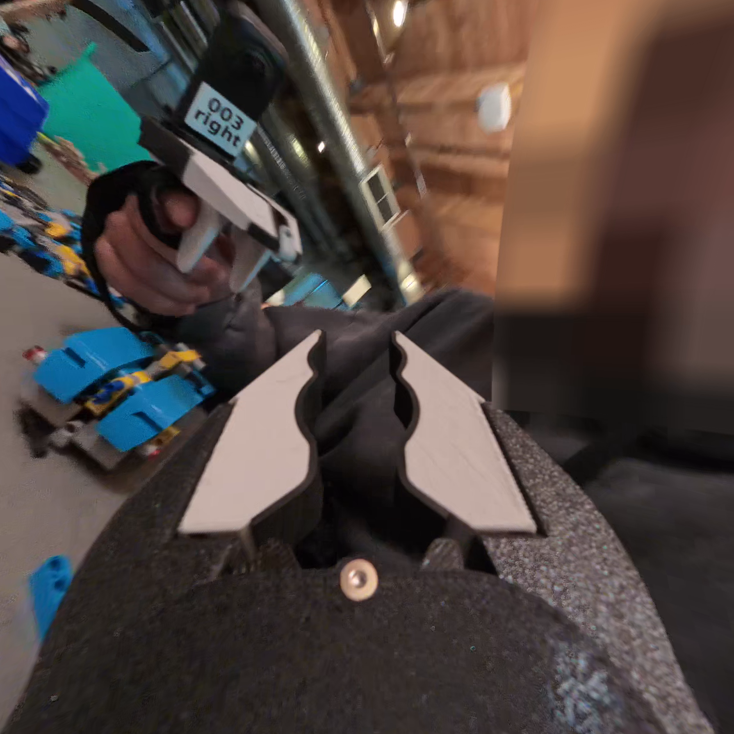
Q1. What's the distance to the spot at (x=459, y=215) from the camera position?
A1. 387.6 cm

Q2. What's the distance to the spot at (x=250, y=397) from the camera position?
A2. 9.5 cm

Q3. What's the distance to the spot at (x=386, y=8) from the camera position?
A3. 297.8 cm

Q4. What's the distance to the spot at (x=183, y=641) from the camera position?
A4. 4.5 cm

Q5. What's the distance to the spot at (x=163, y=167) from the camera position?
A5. 17.6 cm

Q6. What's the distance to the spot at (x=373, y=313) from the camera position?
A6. 43.3 cm

